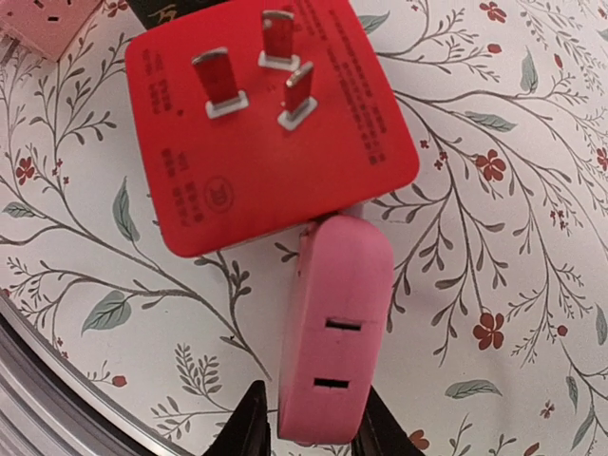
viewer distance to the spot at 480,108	13 cm.
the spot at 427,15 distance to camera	13 cm.
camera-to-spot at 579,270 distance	12 cm.
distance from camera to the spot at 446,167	13 cm.
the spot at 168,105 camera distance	7 cm.
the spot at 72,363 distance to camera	12 cm.
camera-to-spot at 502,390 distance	12 cm.
